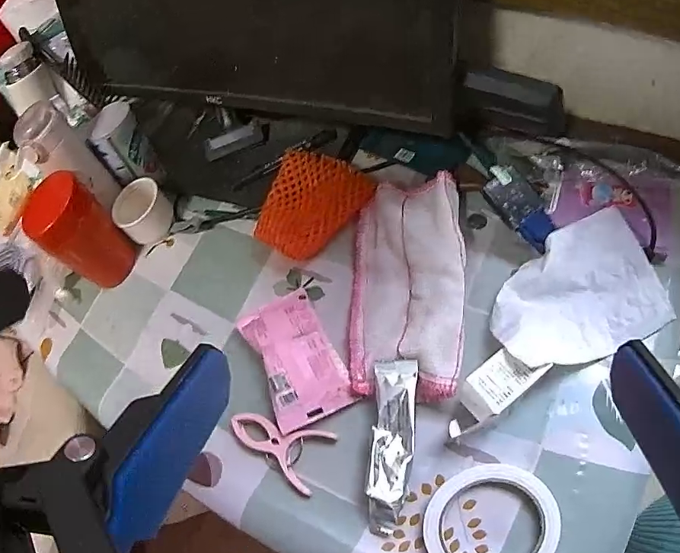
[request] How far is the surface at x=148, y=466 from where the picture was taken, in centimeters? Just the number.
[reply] 8.2
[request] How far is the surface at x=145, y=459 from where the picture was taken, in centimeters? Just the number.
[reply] 8.2
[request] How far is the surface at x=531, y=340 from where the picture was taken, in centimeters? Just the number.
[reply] 34.1
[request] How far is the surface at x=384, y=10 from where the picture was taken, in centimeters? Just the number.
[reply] 31.4
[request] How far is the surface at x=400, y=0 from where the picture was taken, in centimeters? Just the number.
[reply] 30.2
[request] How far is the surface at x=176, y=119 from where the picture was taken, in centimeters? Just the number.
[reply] 60.1
